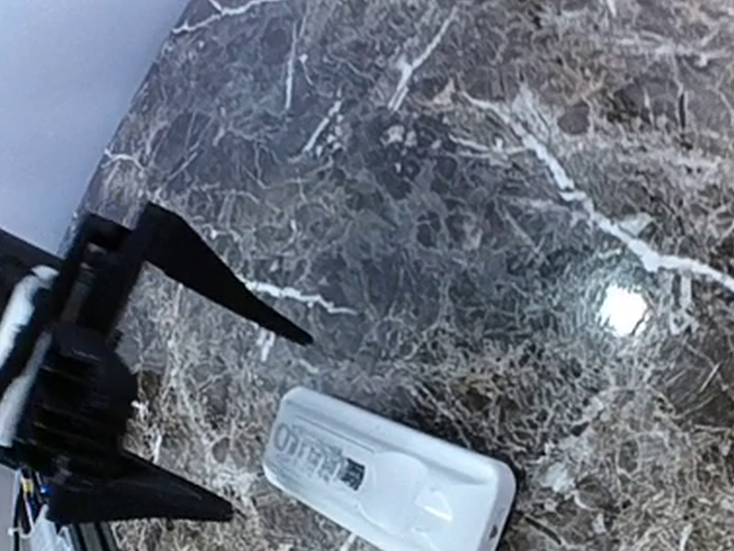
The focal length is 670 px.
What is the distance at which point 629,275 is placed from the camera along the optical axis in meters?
0.227

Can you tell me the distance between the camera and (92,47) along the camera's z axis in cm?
72.0

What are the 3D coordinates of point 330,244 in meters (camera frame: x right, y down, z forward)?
(-0.020, -0.017, 0.360)

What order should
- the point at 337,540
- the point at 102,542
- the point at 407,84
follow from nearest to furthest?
the point at 337,540, the point at 407,84, the point at 102,542

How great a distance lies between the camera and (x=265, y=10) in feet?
1.777

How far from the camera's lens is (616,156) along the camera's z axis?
0.248m

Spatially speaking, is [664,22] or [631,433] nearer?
[631,433]

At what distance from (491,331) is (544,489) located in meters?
0.068

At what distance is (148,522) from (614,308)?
0.325 m

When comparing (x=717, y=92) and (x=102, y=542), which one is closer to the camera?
(x=717, y=92)

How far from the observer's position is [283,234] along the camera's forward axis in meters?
0.394

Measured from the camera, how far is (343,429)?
0.900 feet

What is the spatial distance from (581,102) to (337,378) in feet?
0.558

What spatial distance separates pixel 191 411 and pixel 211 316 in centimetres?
6.3

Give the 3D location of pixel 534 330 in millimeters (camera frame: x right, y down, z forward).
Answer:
(64, 21, 249)

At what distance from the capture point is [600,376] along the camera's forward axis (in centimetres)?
22.2

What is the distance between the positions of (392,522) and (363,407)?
6.9cm

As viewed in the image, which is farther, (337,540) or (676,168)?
(337,540)

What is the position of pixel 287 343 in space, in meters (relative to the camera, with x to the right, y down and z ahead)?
(-0.043, 0.037, 0.357)

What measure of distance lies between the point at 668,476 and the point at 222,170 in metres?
0.385

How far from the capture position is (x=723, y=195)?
0.688ft

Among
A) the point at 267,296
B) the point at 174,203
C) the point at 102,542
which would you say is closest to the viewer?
the point at 267,296

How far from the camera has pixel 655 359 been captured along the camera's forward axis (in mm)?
210
